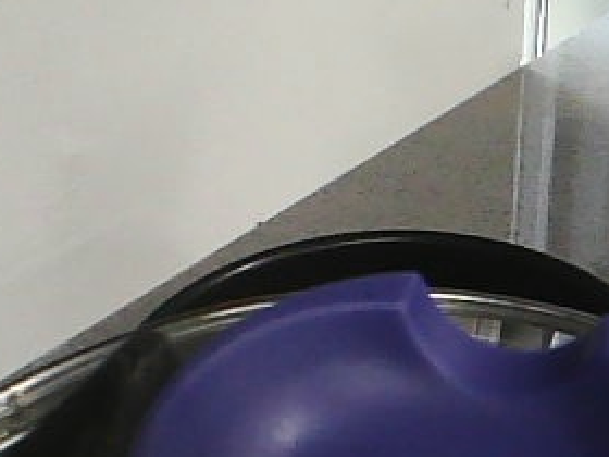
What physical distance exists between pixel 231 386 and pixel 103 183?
467 millimetres

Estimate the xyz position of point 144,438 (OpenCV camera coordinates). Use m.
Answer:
(-0.012, 0.017, 0.091)

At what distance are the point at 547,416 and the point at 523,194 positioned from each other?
0.616 m

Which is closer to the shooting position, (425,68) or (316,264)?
(316,264)

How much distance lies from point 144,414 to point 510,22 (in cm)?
80.6

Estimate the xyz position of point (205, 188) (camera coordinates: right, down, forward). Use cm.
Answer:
(-5.5, -2.3, 61.7)

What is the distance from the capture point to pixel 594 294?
36.9 centimetres

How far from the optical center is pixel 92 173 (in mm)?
544

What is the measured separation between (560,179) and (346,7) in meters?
0.187

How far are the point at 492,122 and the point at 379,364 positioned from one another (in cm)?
71.2

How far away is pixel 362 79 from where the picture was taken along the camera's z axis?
70.8cm

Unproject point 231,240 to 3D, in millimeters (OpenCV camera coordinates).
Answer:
(-42, 6, 651)

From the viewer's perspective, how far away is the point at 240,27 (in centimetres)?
59.4

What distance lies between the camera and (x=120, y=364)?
99 millimetres

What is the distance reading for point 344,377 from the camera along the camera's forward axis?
9.9cm

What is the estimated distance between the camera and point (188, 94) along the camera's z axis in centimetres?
57.9

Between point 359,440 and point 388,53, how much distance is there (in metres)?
0.646

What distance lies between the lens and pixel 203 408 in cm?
9.5

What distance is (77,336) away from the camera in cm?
57.3
